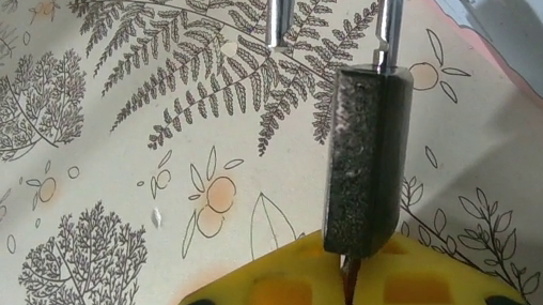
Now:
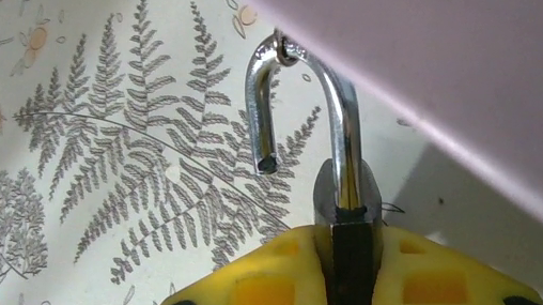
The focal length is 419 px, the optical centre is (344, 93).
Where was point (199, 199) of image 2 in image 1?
[254, 70]
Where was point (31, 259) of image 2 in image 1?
[65, 129]
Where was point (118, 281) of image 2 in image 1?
[155, 147]
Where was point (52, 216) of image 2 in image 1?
[94, 90]
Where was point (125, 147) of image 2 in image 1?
[182, 27]
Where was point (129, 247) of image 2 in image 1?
[172, 115]
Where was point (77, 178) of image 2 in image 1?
[126, 56]
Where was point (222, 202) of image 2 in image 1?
[278, 72]
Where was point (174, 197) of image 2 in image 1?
[227, 69]
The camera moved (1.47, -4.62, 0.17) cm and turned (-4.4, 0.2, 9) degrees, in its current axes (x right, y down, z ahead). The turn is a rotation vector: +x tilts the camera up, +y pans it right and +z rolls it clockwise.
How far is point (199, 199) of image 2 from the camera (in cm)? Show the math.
Match in image 1: (254, 70)
Lens distortion: small
Without the rotation = (254, 70) rotated by (4.4, -0.2, -9) degrees = (247, 52)
Shift in y = 52 - 199 = -147 px
Pixels from centre = 52 - 93 = -41 px
Depth = (focal length * move down - pixels from centre * move ahead) / shift = (419 * (-4.62) - (-41) * 0.17) / (-147) = (-1935.78 - (-6.97)) / (-147) = -1928.81 / (-147) = 13.1 cm
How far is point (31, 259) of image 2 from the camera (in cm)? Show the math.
Match in image 1: (65, 129)
Lens distortion: small
Without the rotation = (65, 129) rotated by (4.4, -0.2, -9) degrees = (72, 140)
Shift in y = 140 - 259 = -119 px
Pixels from centre = 140 - 93 = 47 px
Depth = (focal length * move down - pixels from centre * move ahead) / shift = (419 * (-4.62) - 47 * 0.17) / (-119) = (-1935.78 - 7.99) / (-119) = -1943.77 / (-119) = 16.3 cm
